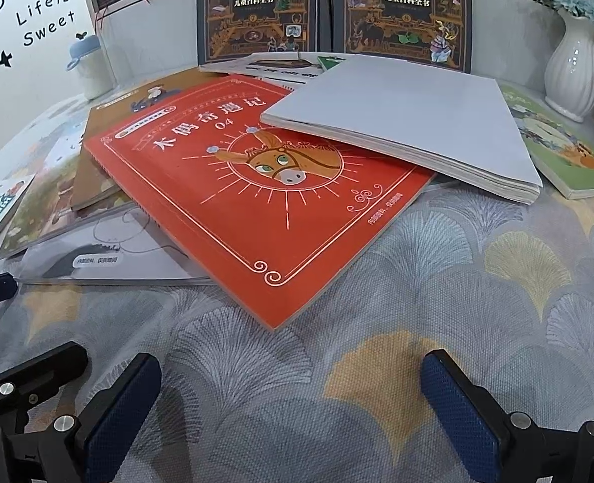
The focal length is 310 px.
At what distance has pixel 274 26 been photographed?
38.0 cm

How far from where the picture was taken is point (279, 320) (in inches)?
4.09

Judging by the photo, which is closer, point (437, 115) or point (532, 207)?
point (532, 207)

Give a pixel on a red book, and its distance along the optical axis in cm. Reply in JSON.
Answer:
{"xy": [264, 192], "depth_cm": 15.3}

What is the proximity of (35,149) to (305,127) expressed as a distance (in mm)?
425

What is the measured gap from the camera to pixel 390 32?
0.346 meters

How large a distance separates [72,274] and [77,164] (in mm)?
135

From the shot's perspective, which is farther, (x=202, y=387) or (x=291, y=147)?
(x=291, y=147)

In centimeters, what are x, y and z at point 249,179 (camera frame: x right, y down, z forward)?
(-2.5, -3.3, 16.0)

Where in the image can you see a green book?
(571, 152)

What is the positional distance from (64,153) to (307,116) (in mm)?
255

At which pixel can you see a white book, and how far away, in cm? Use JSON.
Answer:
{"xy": [405, 123], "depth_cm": 17.1}

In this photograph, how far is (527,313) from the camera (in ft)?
0.359

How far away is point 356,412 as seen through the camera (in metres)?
0.094

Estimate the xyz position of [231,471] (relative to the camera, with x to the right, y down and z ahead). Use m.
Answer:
(-0.022, 0.077, 0.082)

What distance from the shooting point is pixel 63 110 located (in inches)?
19.90

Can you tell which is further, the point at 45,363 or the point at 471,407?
the point at 45,363

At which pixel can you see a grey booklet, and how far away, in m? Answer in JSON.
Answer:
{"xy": [109, 257], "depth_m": 0.148}

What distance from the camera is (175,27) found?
0.447 m

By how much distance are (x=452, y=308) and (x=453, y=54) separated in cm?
39.9

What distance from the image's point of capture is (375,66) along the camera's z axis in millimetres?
267
